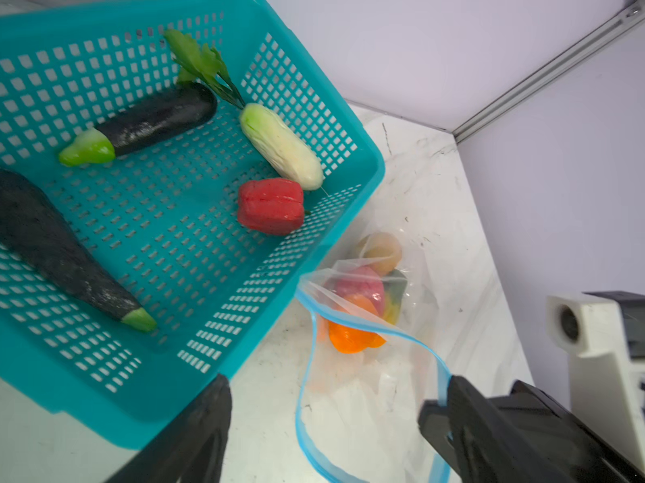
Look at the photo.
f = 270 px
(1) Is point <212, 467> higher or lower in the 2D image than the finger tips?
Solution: Lower
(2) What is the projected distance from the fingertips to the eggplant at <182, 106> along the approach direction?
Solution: 26.4 cm
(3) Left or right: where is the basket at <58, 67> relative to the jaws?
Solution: Left
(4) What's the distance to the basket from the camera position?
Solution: 20.9 cm
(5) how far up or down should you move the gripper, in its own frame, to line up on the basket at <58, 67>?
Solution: 10.4 cm up
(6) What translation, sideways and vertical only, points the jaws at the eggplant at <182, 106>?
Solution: 17.0 cm to the left; 7.5 cm up
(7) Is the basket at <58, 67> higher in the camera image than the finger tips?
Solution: Yes
